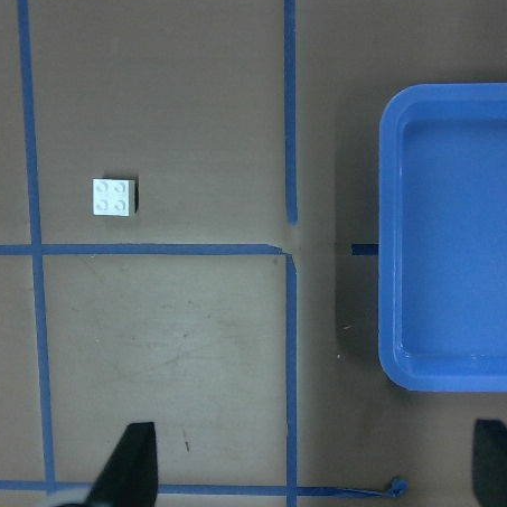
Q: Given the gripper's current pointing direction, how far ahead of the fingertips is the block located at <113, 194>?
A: The block located at <113, 194>: 12.3 in.
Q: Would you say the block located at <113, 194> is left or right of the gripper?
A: The block located at <113, 194>? left.
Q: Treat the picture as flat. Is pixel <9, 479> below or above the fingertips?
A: Pixel <9, 479> appears below the fingertips in the picture.
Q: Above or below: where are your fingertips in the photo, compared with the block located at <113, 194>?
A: In the photo, the fingertips are below the block located at <113, 194>.
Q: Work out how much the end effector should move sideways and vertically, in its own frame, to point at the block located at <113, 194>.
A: The gripper should go 6.3 in to the left and 2.6 in up.
